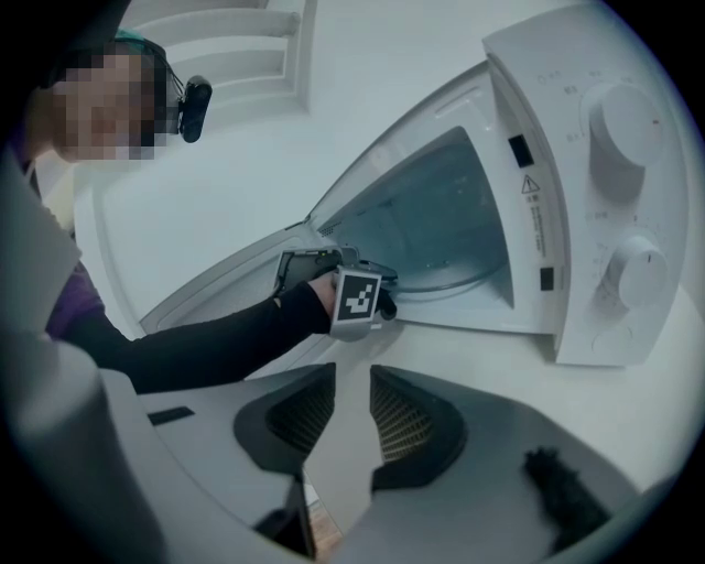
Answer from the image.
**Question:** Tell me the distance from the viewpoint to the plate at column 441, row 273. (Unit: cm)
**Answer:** 30.7

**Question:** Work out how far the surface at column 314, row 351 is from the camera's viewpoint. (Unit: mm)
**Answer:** 313

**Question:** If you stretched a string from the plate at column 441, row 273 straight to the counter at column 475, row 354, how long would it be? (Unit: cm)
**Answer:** 17.8

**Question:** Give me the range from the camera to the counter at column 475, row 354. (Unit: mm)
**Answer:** 166

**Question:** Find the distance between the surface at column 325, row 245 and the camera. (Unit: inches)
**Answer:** 12.8

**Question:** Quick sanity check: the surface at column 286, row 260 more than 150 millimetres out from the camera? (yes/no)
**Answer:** yes

